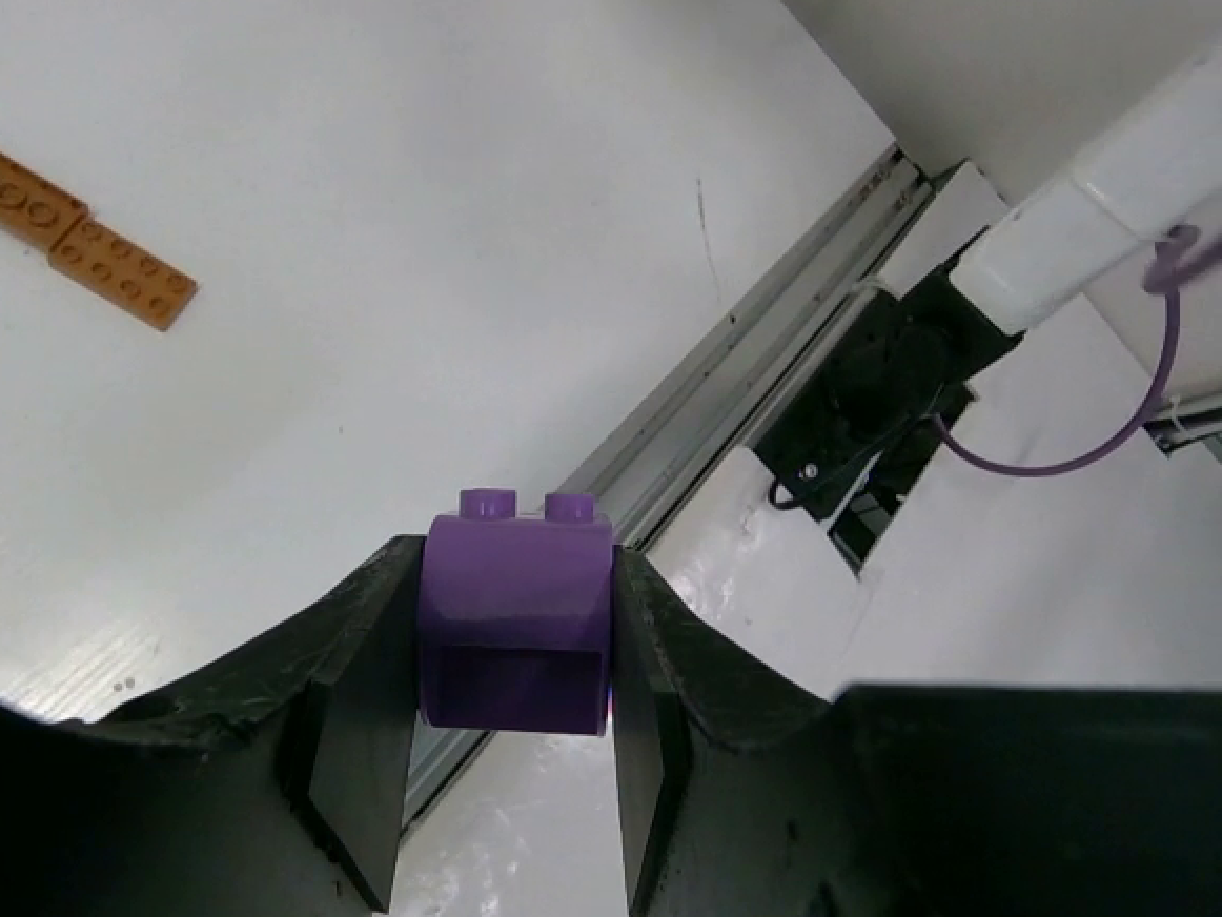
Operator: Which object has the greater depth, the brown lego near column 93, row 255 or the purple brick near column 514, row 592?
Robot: the brown lego
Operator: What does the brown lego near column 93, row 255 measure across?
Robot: about 3.1cm
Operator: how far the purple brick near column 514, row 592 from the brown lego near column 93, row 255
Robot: about 38.5cm
